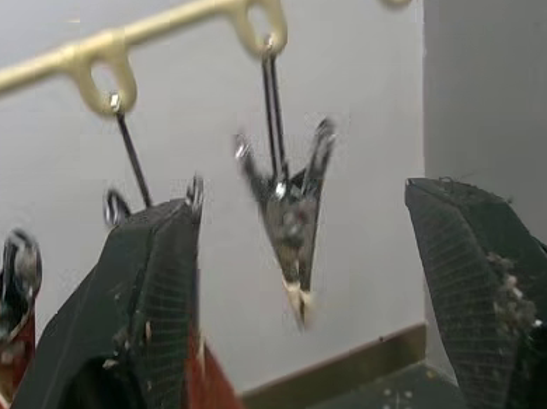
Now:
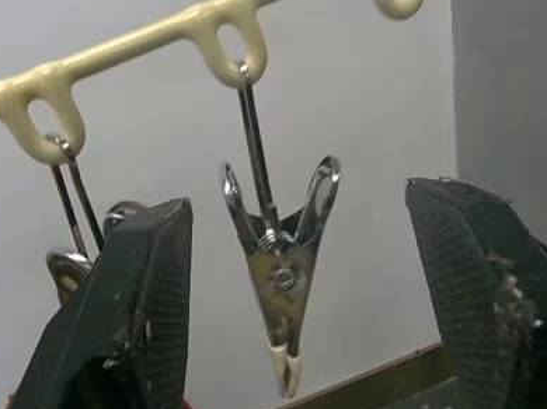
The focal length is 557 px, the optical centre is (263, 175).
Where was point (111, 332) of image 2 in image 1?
on the gripper
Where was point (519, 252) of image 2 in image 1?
on the gripper
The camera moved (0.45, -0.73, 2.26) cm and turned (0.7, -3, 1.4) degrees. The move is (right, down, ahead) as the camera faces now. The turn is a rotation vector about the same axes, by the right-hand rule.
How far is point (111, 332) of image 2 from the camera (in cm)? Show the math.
Same point in image 1: it moves with the camera, so can't triangulate
Estimated depth ~ 6.7 cm
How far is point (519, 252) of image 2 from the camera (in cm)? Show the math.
Same point in image 1: it moves with the camera, so can't triangulate
Estimated depth ~ 7.2 cm
